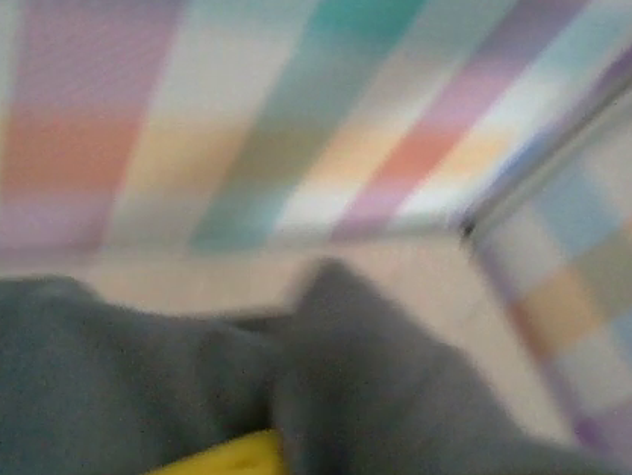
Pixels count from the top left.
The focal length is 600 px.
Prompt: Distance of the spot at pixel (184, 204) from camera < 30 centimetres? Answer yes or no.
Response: no

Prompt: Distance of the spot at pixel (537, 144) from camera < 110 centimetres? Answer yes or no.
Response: yes

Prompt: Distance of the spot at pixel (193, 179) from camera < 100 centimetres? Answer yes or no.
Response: yes

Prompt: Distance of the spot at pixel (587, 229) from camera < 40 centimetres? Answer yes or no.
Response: no

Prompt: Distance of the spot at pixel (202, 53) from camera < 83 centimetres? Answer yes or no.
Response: yes

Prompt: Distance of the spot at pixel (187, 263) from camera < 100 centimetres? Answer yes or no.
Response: yes

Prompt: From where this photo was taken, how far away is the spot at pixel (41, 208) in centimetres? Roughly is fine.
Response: Close to 47 centimetres.

